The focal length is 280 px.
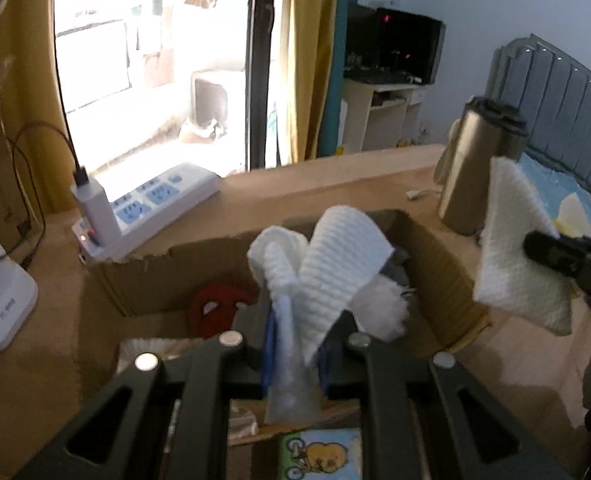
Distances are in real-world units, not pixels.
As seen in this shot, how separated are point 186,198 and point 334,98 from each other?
34.33 inches

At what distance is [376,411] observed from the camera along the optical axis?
5.4 centimetres

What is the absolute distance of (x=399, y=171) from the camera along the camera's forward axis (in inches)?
16.25

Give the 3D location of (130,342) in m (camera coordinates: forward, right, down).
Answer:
(0.153, -0.111, 0.072)

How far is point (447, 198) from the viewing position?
0.305m

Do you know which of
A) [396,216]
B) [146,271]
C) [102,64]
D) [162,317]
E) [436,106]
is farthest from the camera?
[436,106]

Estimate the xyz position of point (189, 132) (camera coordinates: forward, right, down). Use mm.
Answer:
(1860, -804, -802)

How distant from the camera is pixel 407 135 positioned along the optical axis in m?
1.681

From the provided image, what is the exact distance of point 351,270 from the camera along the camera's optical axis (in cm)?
10.7

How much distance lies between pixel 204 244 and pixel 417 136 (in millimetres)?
2088

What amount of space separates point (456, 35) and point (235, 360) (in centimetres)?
214.0

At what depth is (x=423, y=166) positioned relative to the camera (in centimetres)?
43.7

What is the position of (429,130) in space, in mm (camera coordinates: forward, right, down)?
(1776, 1015, -808)

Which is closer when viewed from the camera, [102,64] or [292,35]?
[292,35]

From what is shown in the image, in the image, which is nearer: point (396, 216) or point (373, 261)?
point (373, 261)

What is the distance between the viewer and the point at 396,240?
239 mm

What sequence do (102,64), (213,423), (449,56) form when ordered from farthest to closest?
(449,56), (102,64), (213,423)

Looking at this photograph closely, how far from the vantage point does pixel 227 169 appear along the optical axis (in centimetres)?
172.2

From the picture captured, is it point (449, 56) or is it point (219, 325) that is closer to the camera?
point (219, 325)

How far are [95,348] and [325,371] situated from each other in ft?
0.475

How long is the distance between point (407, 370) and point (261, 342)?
46 mm

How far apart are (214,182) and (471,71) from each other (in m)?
2.009

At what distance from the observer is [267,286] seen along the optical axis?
10.4 centimetres
